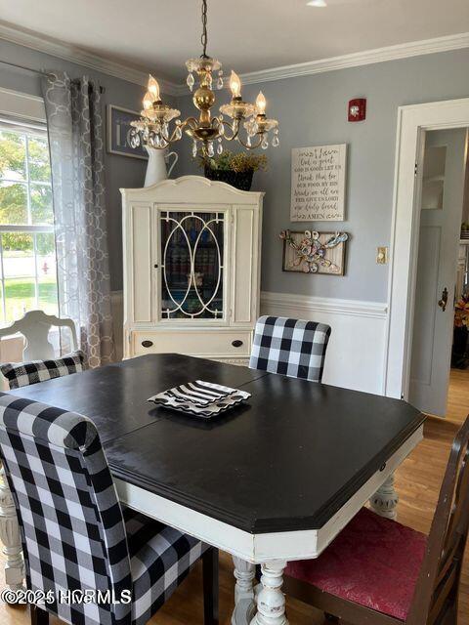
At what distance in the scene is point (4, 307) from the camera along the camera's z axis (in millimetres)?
3096

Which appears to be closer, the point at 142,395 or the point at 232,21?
the point at 142,395

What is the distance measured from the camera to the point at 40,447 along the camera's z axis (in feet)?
3.84

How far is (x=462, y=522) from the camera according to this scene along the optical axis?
1.34 m

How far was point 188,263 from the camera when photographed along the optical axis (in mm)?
3428

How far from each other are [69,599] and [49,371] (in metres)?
1.07

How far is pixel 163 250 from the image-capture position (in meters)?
3.38

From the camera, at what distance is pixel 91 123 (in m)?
3.28

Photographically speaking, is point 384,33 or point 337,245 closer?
point 384,33

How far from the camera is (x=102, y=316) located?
345 cm

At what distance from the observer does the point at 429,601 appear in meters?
1.12

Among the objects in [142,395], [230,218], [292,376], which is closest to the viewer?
[142,395]

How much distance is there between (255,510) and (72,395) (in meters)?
0.99

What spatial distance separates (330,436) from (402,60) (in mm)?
2588

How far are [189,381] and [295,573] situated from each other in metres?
0.91

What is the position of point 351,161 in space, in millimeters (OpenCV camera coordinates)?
(781, -1010, 3348)

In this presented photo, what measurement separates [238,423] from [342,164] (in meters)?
2.31

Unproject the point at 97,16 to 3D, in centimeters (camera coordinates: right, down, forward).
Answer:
(-73, -158, 267)

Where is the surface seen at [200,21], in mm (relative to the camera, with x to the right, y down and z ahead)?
(-183, -1577, 2715)

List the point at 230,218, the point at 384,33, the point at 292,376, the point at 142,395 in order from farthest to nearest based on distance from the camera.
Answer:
the point at 230,218 > the point at 384,33 > the point at 292,376 > the point at 142,395

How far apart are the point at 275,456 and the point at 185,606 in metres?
0.84

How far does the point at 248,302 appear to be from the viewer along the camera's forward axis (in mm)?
3441

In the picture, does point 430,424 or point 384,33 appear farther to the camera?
point 430,424
